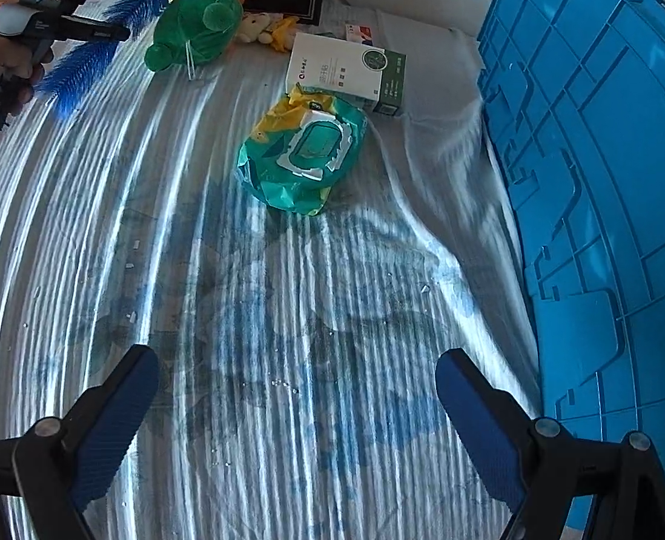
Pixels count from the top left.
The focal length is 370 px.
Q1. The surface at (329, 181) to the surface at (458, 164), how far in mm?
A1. 174 mm

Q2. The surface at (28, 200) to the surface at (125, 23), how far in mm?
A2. 235 mm

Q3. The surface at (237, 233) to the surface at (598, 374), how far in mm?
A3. 322 mm

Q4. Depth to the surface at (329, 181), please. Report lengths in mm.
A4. 347 mm

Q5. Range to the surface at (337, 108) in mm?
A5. 383 mm

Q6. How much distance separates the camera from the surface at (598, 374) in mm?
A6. 200 mm

